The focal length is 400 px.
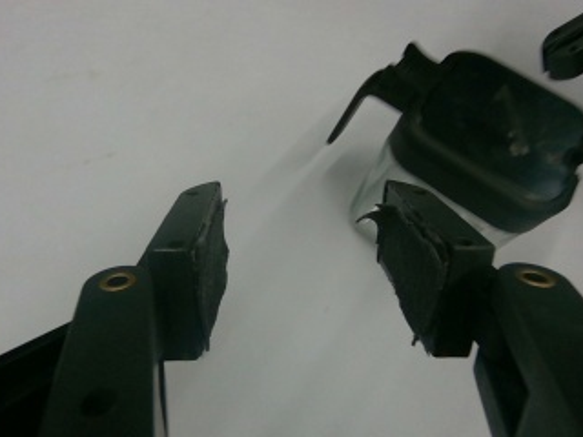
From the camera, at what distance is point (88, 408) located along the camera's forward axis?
0.049 metres

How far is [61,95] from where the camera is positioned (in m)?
0.252

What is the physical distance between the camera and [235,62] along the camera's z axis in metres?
0.290

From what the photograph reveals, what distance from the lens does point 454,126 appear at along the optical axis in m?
0.168

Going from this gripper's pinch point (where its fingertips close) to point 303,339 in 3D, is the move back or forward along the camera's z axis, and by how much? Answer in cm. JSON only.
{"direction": "forward", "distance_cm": 8.9}

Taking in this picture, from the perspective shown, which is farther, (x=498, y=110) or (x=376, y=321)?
(x=376, y=321)

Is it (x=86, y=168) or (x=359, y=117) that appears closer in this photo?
(x=86, y=168)

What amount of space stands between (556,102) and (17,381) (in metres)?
0.219

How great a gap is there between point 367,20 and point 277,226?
21.7 centimetres

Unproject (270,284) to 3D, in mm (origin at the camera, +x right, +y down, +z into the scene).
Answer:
(-11, 36, 212)

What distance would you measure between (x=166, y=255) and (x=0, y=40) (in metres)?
0.296

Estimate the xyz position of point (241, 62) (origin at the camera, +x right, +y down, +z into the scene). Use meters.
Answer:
(-0.037, -0.115, 0.291)

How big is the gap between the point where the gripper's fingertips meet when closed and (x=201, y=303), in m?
0.043

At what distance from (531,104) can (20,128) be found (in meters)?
0.279

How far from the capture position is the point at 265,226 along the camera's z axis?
0.748ft

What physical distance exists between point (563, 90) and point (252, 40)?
255 millimetres

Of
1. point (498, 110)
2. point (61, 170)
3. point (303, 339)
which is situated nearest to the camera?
point (498, 110)

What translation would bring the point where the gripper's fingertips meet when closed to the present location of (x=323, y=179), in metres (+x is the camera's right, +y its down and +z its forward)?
(0.015, -0.027, 0.138)

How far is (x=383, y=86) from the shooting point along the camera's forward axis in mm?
183

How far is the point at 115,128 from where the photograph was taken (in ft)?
0.806

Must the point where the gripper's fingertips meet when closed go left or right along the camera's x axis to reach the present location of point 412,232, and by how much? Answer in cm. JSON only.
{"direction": "right", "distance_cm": 2.3}

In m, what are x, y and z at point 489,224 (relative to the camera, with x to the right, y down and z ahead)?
(0.082, 0.003, 0.167)

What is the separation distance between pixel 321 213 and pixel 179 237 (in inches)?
6.40

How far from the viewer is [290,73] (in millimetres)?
292

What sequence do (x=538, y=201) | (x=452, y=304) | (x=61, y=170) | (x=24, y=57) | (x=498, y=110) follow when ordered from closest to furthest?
1. (x=452, y=304)
2. (x=538, y=201)
3. (x=498, y=110)
4. (x=61, y=170)
5. (x=24, y=57)

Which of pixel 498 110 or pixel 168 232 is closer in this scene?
pixel 168 232

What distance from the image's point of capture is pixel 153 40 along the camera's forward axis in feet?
0.951
